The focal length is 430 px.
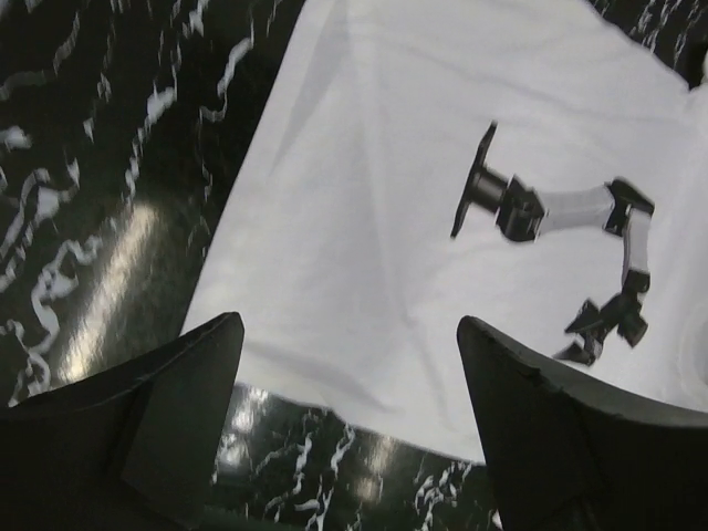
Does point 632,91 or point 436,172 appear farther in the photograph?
point 632,91

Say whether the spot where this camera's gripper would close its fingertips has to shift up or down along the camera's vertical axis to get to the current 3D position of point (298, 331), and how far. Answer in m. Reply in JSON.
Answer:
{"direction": "down", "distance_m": 0.035}

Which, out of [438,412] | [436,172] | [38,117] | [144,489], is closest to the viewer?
[144,489]

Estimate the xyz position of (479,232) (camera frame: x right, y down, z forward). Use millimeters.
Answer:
(122, -36, 424)

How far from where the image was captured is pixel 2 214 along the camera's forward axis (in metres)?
0.307

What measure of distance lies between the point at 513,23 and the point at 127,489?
47.3 centimetres

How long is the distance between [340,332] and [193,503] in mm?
289

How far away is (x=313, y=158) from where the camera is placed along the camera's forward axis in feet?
1.202

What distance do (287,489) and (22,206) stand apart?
0.321 metres

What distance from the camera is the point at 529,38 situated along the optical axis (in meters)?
0.416

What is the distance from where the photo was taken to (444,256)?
1.361ft

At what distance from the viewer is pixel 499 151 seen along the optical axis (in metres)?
0.420

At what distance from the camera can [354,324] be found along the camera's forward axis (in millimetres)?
396

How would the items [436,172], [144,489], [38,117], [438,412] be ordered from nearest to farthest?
[144,489]
[38,117]
[436,172]
[438,412]

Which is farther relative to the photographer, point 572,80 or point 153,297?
point 572,80

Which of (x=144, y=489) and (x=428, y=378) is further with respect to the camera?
(x=428, y=378)

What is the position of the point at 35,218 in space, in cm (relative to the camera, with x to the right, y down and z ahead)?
(-23.5, -3.8, 31.4)

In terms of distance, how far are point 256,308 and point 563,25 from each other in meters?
0.407

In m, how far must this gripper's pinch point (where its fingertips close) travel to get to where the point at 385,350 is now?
0.267

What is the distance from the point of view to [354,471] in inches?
16.51

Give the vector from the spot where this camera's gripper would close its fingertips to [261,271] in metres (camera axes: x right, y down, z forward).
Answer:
(-0.078, -0.018, 0.217)

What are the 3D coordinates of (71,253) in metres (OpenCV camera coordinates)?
(-0.216, -0.012, 0.324)

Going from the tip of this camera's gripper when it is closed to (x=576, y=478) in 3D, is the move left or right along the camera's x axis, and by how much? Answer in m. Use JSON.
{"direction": "right", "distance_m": 0.039}

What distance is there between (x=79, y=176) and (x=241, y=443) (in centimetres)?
25.5

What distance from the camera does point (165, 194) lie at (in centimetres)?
33.7

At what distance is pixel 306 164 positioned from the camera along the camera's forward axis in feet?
1.199

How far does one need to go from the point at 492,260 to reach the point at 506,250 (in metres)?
0.018
